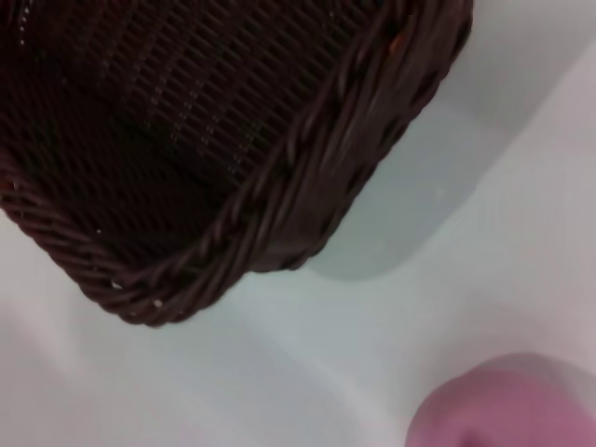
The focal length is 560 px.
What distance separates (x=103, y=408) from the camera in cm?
27.5

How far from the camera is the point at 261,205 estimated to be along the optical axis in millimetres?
149

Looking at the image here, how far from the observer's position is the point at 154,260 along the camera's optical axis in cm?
17.8

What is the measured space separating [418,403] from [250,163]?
0.410ft

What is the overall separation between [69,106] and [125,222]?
10.6 cm

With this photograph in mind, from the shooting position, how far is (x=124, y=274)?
0.163m

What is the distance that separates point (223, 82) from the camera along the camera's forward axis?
27.0 centimetres

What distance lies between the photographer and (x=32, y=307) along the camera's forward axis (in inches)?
12.09

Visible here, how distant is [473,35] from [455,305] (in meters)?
0.114

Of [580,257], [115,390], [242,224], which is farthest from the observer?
[115,390]

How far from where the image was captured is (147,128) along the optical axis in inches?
11.02

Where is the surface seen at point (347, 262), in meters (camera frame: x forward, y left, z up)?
(0.242, -0.019, -0.016)

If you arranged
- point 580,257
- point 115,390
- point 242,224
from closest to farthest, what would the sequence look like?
1. point 242,224
2. point 580,257
3. point 115,390

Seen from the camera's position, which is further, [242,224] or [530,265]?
[530,265]

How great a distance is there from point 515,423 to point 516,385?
0.013 metres

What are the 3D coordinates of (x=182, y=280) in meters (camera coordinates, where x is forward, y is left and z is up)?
(0.156, 0.034, -0.016)

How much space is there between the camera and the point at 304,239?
21.3 cm

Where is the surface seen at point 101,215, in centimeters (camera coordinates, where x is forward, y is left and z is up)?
(18.9, 6.8, 0.3)

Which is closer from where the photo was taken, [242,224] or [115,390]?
[242,224]

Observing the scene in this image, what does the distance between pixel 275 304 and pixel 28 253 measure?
15.6cm

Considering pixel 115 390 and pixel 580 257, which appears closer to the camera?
pixel 580 257

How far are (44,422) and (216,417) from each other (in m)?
0.101

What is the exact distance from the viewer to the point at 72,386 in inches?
11.25
